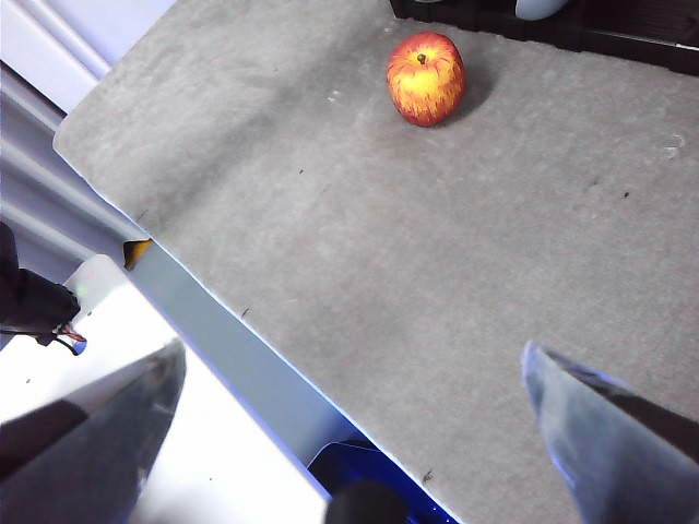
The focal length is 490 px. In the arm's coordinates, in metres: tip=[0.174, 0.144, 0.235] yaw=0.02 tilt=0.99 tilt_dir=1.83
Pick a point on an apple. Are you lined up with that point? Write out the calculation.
Apple: at (426, 73)
Spot straight below the gripper: (476, 485)
Gap right in the picture ≈ 0.007 m, after correcting for the viewing angle (in raw pixels, the point is left of the landing spot)
Gap up in the picture ≈ 0.308 m
Picture right, in the arm's axes = (cos(yaw), sin(yaw)) = (cos(0.02), sin(0.02)) = (1.000, 0.020)
Picture up, in the arm's axes = (-sin(yaw), cos(yaw)) = (-0.020, 1.000)
Move = gap right × picture right + gap up × picture up = 0.007 × (1.000, 0.020) + 0.308 × (-0.020, 1.000) = (0.001, 0.308) m
New position = tip + move = (0.174, 0.144) + (0.001, 0.308) = (0.175, 0.452) m
Length of the move = √(0.001² + 0.308²) = 0.308 m
Lined up (within 0.02 m)? 0.308 ≥ 0.02, so no
